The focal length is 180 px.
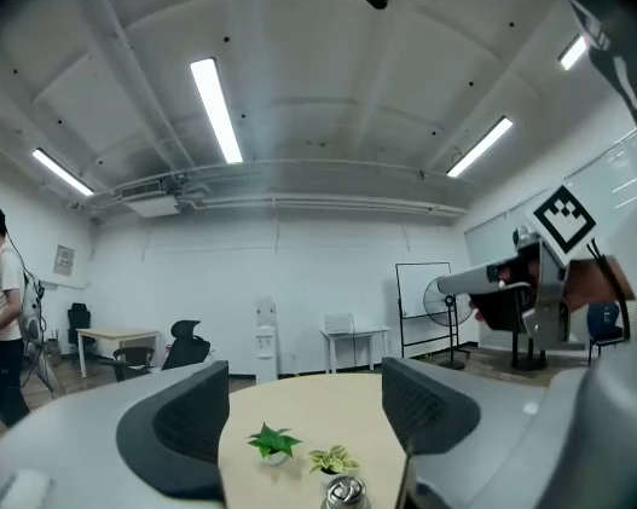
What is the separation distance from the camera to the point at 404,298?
8.919ft

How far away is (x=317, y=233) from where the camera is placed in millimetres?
3096

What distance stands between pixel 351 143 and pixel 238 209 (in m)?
2.263

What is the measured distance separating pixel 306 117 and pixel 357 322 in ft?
10.501

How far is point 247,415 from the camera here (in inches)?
18.12

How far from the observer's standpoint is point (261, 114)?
7.057 feet

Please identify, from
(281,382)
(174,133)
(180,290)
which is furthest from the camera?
(180,290)

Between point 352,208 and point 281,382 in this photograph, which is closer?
point 281,382

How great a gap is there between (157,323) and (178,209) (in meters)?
1.955

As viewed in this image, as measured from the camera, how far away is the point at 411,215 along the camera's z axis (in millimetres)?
3518

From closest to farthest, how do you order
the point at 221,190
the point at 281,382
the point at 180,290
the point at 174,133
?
1. the point at 281,382
2. the point at 174,133
3. the point at 180,290
4. the point at 221,190

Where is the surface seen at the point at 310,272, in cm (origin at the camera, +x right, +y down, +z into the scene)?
(-13.4, 28.7, 287.5)

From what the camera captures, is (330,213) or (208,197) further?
(330,213)

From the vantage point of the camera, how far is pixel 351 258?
120.02 inches

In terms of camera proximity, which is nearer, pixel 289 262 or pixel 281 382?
pixel 281 382

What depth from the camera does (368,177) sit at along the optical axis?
335.0cm

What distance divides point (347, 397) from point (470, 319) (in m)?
3.825

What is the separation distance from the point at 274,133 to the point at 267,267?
210.4cm

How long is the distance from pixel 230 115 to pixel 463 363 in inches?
166.44

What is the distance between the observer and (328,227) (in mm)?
3158

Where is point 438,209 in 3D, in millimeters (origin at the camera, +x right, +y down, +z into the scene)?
(2270, -881, 3132)

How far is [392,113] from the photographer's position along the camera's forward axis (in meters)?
2.337

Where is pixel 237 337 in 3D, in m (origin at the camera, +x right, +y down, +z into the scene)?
(-1.220, 1.249, 2.418)
